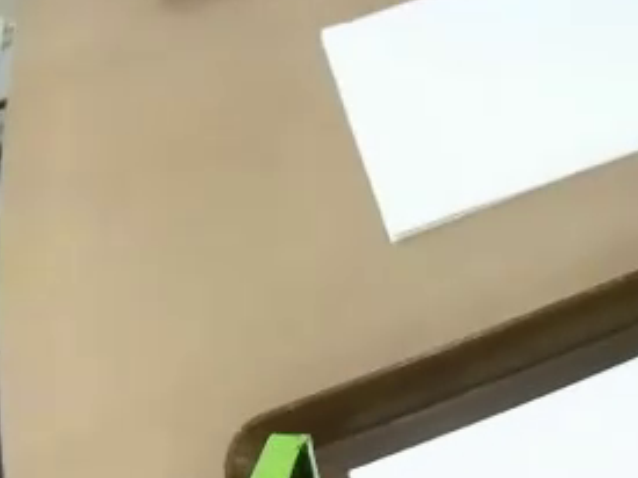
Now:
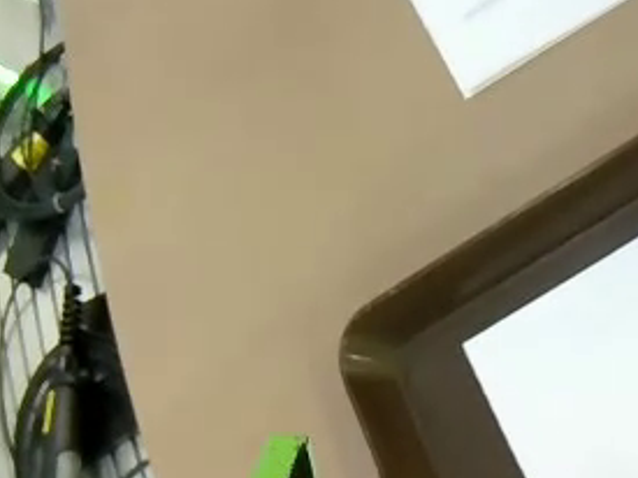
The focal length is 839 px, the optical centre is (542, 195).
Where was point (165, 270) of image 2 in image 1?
[62, 341]
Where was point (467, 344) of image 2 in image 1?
[353, 472]
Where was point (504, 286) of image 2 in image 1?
[400, 424]
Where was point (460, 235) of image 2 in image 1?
[364, 369]
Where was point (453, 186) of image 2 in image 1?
[365, 322]
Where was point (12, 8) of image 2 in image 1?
out of view
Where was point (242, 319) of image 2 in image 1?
[131, 405]
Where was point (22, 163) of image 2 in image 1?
out of view
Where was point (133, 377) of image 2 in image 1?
[7, 436]
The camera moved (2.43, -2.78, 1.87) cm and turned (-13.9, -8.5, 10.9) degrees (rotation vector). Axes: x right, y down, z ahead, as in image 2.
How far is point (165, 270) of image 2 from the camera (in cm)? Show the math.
Match in image 1: (62, 341)
Lens distortion: too large to triangulate
Depth ≈ 52.3 cm
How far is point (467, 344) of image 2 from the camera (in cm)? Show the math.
Match in image 1: (353, 472)
Lens distortion: too large to triangulate
Depth ≈ 42.9 cm
